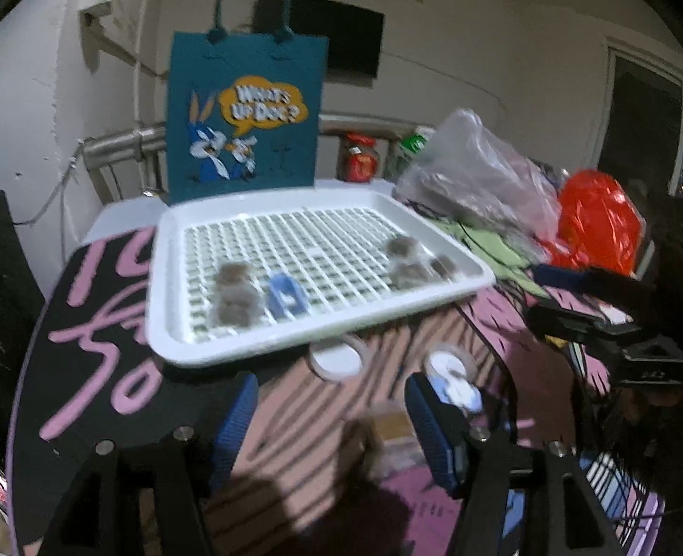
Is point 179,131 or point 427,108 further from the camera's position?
point 427,108

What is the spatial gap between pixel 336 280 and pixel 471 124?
1.219ft

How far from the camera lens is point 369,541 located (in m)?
0.10

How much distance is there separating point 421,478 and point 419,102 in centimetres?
220.0

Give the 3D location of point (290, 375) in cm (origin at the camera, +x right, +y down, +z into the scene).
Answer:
(-3.5, 6.7, 19.0)

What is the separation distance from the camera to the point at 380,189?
592 mm

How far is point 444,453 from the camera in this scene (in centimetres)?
6.7

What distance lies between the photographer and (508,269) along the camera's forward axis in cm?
36.5

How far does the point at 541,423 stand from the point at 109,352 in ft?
1.15

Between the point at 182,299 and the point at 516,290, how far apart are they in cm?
37.4

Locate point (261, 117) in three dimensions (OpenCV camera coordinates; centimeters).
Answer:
(-12.9, -26.9, 41.3)

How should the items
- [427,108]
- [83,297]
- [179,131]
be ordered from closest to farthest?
1. [83,297]
2. [179,131]
3. [427,108]

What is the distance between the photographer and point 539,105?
169.8 centimetres

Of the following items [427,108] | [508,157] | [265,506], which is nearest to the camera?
[265,506]

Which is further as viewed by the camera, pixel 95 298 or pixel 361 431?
pixel 95 298

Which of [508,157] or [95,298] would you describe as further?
[508,157]

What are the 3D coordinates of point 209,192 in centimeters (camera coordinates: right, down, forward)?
(-21.7, -14.7, 43.2)

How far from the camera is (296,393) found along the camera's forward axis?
17.8cm

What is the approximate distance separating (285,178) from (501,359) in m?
0.43

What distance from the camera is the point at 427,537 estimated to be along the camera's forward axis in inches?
4.07

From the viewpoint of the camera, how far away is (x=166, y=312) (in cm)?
17.5

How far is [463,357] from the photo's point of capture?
0.727 ft

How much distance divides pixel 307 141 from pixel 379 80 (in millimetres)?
1538
